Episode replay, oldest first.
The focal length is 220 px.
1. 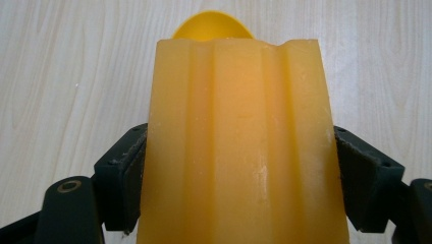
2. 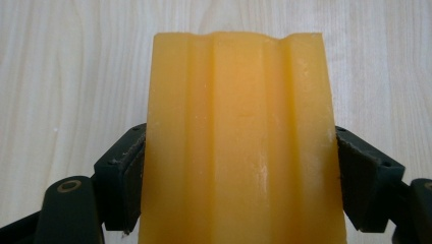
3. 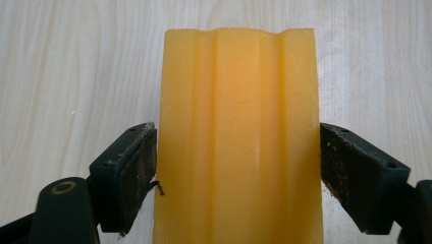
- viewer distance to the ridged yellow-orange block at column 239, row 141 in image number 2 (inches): 2.9
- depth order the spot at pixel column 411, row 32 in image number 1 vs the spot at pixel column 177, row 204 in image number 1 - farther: spot at pixel column 411, row 32 in image number 1
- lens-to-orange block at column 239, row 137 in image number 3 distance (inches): 3.8
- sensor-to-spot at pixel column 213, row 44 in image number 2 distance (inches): 3.2
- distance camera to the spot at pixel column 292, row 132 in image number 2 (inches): 3.0
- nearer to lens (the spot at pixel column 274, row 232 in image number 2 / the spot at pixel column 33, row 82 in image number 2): spot at pixel column 274, row 232 in image number 2
